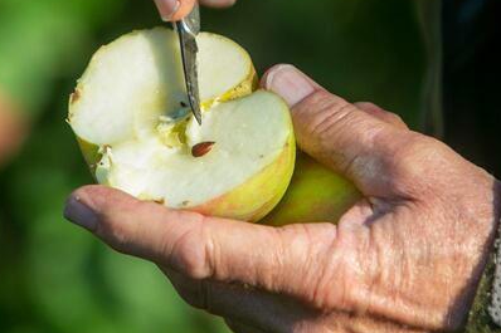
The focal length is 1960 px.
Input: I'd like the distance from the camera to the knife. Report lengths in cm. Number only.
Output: 63.3
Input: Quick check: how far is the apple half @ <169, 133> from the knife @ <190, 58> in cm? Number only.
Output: 2.5
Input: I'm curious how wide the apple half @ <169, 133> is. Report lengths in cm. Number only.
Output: 7.4
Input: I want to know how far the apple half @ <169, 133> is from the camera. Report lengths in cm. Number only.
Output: 63.1
